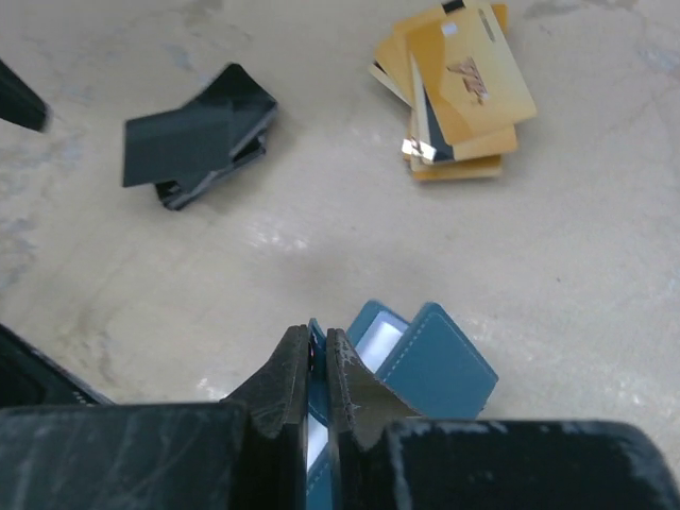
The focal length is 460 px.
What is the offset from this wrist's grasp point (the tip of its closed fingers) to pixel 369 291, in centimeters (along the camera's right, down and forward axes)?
(2.5, -0.5, 14.9)

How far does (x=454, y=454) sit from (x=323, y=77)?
0.339m

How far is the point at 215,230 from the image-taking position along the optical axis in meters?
0.333

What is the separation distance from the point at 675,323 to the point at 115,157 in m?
0.400

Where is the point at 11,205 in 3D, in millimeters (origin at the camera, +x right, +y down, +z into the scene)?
(-283, -42, 385)

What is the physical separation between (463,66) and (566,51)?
7.4cm

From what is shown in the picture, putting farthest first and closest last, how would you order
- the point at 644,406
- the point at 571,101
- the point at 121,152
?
the point at 121,152
the point at 571,101
the point at 644,406

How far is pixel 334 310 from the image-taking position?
30.0 cm

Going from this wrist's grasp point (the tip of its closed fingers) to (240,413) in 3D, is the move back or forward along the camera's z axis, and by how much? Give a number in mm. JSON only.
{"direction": "back", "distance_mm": 113}

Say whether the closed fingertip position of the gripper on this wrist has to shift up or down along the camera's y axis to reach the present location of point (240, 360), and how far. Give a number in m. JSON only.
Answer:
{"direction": "down", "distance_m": 0.043}

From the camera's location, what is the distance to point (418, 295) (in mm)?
289

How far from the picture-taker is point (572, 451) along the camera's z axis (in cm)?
3.2

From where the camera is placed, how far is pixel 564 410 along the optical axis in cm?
25.7

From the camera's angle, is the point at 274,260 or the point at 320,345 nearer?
the point at 320,345

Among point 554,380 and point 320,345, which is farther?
point 554,380

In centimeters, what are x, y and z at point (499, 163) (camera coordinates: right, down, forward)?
(9.6, -5.5, 28.1)

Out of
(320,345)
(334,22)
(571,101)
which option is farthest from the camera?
(334,22)

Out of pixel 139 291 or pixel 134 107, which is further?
pixel 134 107

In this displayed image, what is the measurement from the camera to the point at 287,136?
1.098 ft

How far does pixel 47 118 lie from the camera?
6.41 inches

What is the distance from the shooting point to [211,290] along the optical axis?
323 millimetres

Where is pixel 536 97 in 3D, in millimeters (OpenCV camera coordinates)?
(125, -101, 298)

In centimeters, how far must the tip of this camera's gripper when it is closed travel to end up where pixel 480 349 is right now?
15.7

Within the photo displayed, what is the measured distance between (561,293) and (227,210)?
22.6 cm

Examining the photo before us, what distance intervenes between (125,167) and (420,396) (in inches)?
10.19

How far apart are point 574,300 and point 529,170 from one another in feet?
0.273

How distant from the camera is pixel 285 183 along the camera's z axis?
0.327 meters
